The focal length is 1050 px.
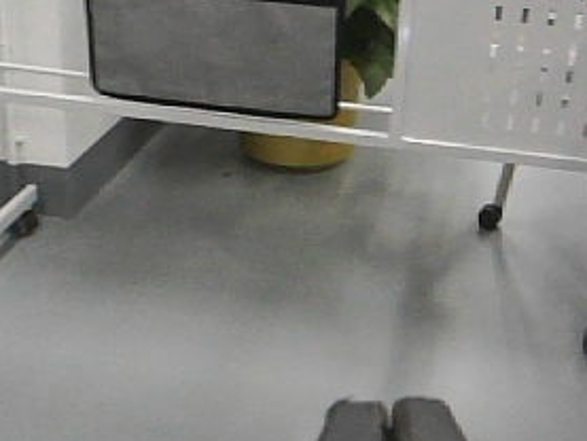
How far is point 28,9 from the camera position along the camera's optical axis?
207.4 centimetres

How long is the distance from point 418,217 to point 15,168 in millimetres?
849

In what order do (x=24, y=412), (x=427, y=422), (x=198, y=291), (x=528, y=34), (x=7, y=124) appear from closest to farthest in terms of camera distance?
(x=427, y=422), (x=528, y=34), (x=24, y=412), (x=198, y=291), (x=7, y=124)

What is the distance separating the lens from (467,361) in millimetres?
1753

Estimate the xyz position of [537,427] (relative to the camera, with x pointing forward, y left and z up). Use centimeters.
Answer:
(159.3, -37.4, -31.9)

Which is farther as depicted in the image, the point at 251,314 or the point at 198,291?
the point at 198,291

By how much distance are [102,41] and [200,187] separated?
79.0 cm

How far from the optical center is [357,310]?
73.86 inches

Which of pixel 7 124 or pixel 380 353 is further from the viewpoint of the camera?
pixel 7 124

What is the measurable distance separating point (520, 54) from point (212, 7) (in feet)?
1.543

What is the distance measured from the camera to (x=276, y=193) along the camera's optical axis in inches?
95.28

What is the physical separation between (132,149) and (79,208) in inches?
11.88

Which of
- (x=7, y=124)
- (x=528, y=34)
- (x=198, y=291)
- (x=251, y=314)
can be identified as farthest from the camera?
(x=7, y=124)

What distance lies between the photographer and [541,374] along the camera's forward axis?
1720 millimetres

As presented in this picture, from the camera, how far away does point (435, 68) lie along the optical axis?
1.592 m

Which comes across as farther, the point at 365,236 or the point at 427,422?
the point at 365,236

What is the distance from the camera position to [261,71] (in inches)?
64.50

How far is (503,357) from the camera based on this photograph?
1764mm

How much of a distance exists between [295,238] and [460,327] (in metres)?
0.421

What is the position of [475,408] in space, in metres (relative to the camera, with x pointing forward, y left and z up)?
(1.630, -0.285, -0.295)

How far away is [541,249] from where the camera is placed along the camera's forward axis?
2159 mm

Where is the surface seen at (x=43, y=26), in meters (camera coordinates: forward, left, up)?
(2.083, 0.480, 0.375)

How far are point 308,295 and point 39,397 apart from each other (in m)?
0.495
